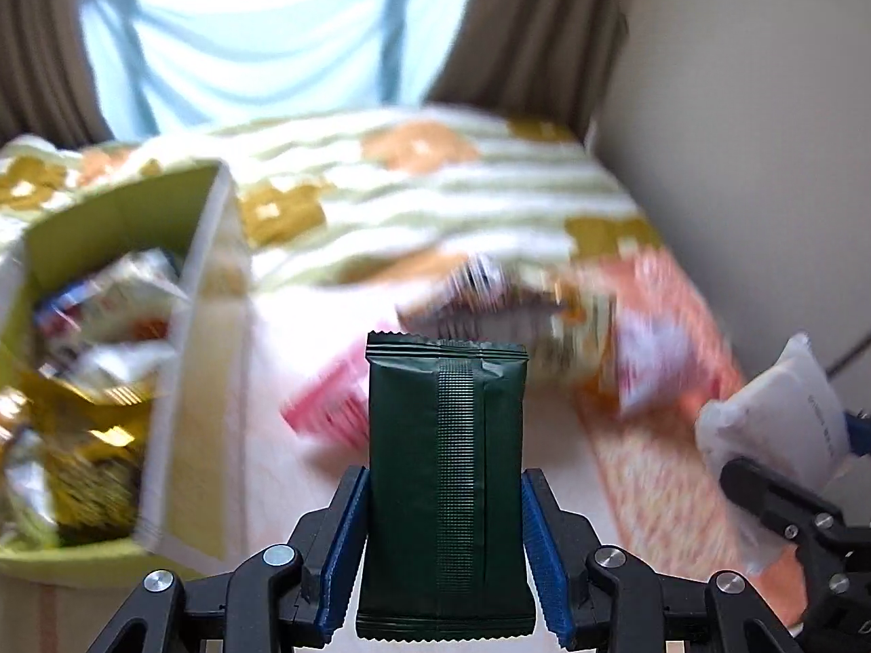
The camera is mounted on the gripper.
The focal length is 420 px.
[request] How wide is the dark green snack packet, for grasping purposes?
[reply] 4.1 cm
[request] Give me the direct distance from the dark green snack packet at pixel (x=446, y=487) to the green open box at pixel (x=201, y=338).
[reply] 16.9 cm
